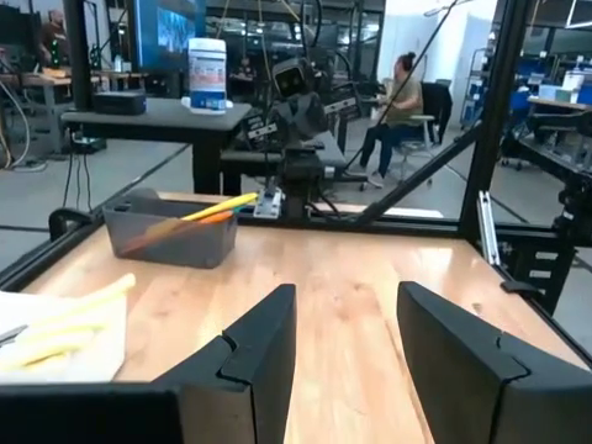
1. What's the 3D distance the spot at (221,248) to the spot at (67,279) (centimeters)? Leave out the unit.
21.8
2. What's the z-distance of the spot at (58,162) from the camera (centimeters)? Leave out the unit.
418.7
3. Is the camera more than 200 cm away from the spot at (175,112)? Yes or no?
No
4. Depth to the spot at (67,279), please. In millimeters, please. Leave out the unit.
567
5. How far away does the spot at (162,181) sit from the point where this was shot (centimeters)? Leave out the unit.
359.6
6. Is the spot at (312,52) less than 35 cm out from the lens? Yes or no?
No
